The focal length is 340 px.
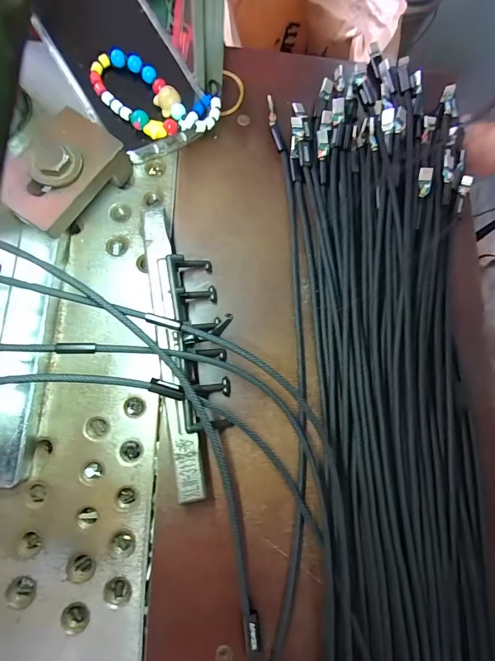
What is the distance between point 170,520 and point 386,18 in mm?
851

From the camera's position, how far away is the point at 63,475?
0.199 m

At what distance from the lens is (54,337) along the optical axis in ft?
0.704

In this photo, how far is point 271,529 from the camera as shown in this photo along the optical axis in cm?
20.3

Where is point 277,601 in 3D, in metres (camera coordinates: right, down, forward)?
(0.017, 0.155, 0.194)

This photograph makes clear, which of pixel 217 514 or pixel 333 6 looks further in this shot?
pixel 333 6

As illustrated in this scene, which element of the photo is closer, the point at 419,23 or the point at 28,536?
the point at 28,536

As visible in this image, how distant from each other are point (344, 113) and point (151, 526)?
30.8 centimetres

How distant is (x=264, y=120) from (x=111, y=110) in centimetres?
11.1

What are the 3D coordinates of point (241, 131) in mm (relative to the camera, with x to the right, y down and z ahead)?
(-5, -152, 258)

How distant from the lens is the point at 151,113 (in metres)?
0.244

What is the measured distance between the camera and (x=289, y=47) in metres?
0.774

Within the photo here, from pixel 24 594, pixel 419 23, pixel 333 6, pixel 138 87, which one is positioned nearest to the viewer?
pixel 24 594

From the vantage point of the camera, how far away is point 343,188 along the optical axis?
0.815 ft

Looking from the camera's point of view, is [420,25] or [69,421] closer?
[69,421]

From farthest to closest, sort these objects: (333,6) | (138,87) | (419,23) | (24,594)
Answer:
(419,23), (333,6), (138,87), (24,594)

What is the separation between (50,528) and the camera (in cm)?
19.3

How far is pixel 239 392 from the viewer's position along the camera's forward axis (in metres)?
0.219

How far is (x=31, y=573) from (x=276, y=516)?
0.458 ft

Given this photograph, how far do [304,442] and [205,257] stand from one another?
137 millimetres

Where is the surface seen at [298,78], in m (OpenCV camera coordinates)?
(0.040, -0.199, 0.268)

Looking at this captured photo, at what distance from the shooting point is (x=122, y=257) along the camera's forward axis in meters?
0.230

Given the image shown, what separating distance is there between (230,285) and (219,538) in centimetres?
15.7
